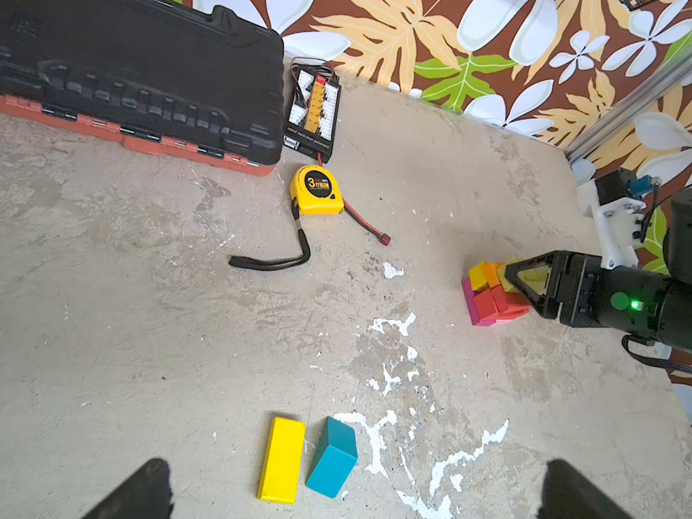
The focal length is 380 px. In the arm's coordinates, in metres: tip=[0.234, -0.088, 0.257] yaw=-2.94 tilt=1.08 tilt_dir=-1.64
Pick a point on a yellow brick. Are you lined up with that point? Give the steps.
Yellow brick: at (278, 485)
Spot straight below the gripper: (206, 508)
Error right in the picture ≈ 0.050 m
Error up in the picture ≈ 0.015 m
Picture right, in the arm's axes = (cos(yaw), sin(yaw)) = (cos(-2.94), sin(-2.94)) = (-0.980, -0.200)
Picture up, in the arm's axes = (-sin(yaw), cos(yaw)) = (0.200, -0.980)
Move = error right × picture right + error up × picture up = 0.050 × (-0.980, -0.200) + 0.015 × (0.200, -0.980) = (-0.046, -0.025) m
New position = tip + move = (0.234, -0.088) + (-0.046, -0.025) = (0.188, -0.113) m
Distance to move = √((-0.046)² + (-0.025)²) = 0.052 m
Lined up (within 0.02 m)? 0.052 ≥ 0.02, so no
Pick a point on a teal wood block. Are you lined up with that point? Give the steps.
Teal wood block: at (338, 452)
Spot straight below the gripper: (206, 508)
Error right in the picture ≈ 0.094 m
Error up in the picture ≈ 0.038 m
Picture right, in the arm's axes = (cos(yaw), sin(yaw)) = (cos(-2.94), sin(-2.94)) = (-0.980, -0.200)
Picture up, in the arm's axes = (-sin(yaw), cos(yaw)) = (0.200, -0.980)
Move = error right × picture right + error up × picture up = 0.094 × (-0.980, -0.200) + 0.038 × (0.200, -0.980) = (-0.085, -0.056) m
New position = tip + move = (0.234, -0.088) + (-0.085, -0.056) = (0.149, -0.144) m
Distance to move = √((-0.085)² + (-0.056)²) = 0.102 m
Lined up (within 0.02 m)? 0.102 ≥ 0.02, so no
